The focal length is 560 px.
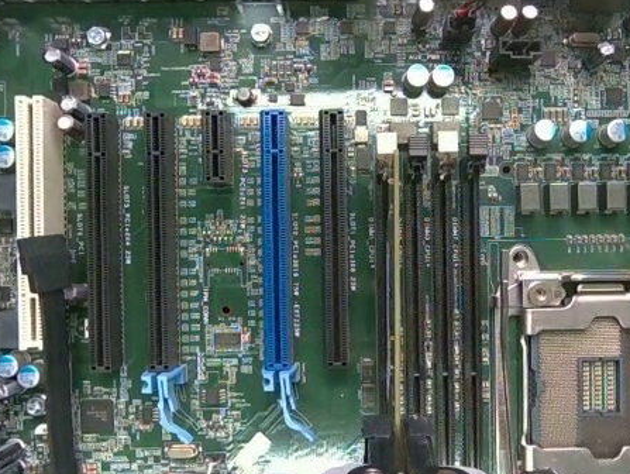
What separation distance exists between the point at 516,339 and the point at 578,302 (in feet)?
0.084

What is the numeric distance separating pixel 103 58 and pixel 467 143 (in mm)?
136

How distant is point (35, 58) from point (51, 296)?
0.088 m

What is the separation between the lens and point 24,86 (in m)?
0.210

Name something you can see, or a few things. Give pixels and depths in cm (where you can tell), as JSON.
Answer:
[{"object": "CPU socket", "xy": [605, 374], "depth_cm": 19.1}, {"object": "green motherboard", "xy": [226, 270], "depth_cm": 20.4}, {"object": "ram", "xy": [399, 313]}]

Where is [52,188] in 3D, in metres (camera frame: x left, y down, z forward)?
(0.091, -0.017, 0.201)

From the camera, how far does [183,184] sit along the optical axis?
0.675 ft

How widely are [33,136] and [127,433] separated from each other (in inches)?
4.30

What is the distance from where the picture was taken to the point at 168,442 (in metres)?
0.204

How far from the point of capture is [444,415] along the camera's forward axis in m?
0.195

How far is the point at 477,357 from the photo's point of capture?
19.6 centimetres

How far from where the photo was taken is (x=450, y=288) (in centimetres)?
19.7

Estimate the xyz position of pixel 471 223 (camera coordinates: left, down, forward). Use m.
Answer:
(-0.057, -0.005, 0.197)

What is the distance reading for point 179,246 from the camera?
0.205 metres

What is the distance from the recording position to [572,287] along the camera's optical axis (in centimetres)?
19.3
